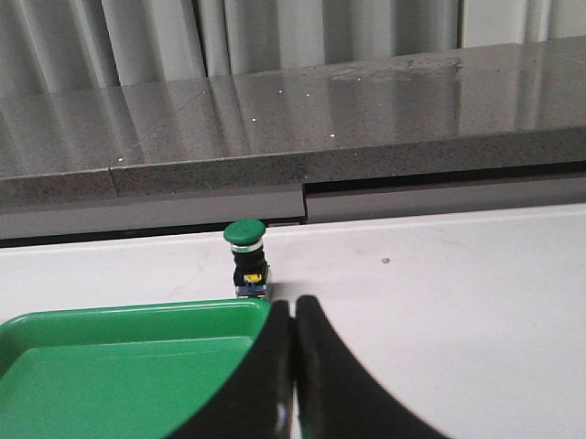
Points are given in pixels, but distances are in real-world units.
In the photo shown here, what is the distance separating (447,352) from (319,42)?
876 millimetres

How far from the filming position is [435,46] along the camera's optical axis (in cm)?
107.8

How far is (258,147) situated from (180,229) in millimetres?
149

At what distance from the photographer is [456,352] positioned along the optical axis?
350 millimetres

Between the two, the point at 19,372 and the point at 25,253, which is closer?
the point at 19,372

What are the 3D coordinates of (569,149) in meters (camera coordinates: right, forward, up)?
(0.301, 0.490, 0.064)

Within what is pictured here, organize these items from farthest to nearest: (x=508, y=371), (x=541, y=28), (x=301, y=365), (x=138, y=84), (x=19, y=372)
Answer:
(x=138, y=84) → (x=541, y=28) → (x=19, y=372) → (x=508, y=371) → (x=301, y=365)

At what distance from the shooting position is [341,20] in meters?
1.075

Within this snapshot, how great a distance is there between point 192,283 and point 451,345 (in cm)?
26.1

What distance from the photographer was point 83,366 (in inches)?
15.05

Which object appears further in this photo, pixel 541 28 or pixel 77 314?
pixel 541 28

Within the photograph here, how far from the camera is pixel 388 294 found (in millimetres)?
420

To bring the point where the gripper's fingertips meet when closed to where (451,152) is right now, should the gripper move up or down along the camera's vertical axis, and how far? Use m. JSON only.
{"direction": "up", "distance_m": 0.095}

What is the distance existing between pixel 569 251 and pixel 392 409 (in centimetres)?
46.5

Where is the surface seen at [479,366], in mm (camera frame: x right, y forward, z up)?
(140, 335, -116)

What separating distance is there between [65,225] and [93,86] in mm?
698

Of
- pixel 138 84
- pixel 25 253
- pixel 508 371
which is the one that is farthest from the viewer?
pixel 138 84

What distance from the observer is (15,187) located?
1.822 feet

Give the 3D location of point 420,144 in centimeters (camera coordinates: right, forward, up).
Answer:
(14.4, 49.9, 7.1)

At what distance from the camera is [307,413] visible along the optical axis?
72 millimetres

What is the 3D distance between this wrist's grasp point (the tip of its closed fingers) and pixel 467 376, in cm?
26.2

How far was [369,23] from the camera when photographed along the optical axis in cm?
107.9

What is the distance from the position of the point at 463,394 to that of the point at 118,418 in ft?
0.806

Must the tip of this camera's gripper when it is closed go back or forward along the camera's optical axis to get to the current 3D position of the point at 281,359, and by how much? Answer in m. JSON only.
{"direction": "back", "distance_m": 0.033}

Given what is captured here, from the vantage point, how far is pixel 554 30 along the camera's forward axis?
1018mm

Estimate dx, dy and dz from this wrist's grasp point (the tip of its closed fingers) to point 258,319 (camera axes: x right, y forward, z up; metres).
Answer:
(-0.029, 0.264, -0.062)

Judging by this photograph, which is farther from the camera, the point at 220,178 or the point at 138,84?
the point at 138,84
